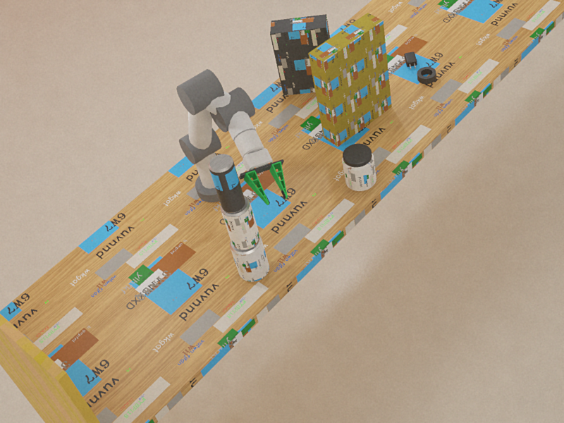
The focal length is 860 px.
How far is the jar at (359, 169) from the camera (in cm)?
215.9
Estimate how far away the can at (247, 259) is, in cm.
197.0
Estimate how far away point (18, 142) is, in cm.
351.1
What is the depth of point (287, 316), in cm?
270.9
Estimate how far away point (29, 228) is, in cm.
316.9
